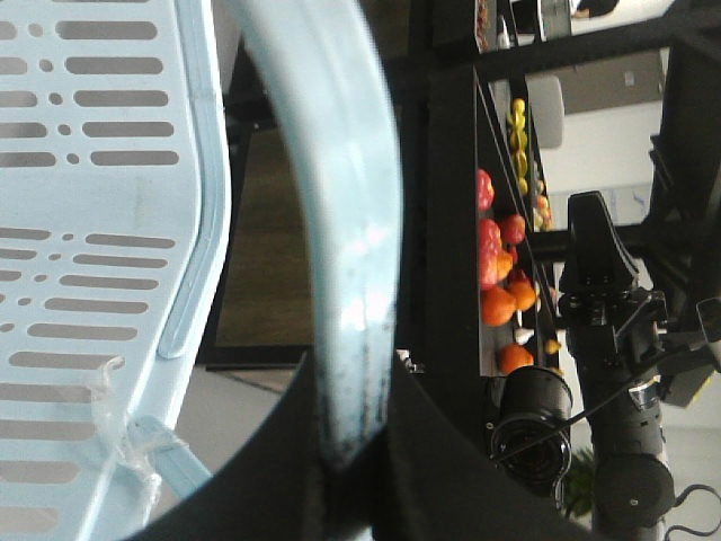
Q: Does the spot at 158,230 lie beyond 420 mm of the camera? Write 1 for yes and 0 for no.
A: 0
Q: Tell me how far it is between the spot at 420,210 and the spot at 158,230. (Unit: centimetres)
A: 97.5 cm
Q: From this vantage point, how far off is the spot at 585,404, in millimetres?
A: 413 mm
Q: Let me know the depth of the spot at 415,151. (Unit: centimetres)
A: 129.8 cm
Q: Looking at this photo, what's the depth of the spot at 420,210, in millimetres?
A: 1221 mm
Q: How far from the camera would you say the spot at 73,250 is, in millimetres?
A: 271 mm
